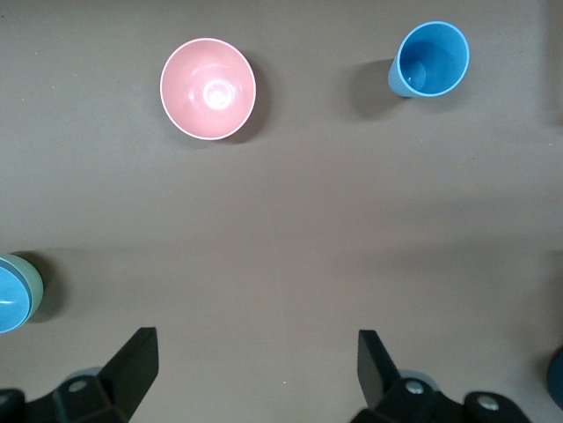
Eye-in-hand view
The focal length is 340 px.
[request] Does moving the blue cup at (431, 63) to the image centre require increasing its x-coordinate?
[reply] No.
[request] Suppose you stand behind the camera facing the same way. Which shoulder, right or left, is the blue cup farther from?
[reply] Left.
